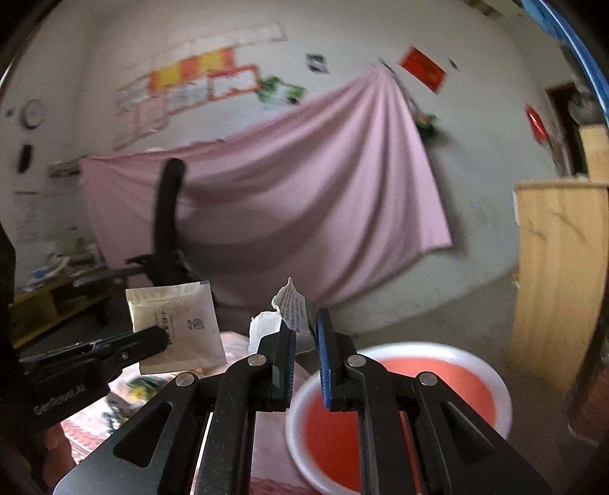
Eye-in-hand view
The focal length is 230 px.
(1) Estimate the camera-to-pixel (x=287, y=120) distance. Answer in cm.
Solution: Roughly 102.3 centimetres.
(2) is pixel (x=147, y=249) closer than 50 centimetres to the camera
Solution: No.
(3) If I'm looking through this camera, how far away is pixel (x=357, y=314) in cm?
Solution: Roughly 122.3 centimetres.
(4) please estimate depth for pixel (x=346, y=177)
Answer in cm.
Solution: Roughly 109.2 centimetres.
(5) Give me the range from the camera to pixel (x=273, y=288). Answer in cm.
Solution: Roughly 110.1 centimetres.
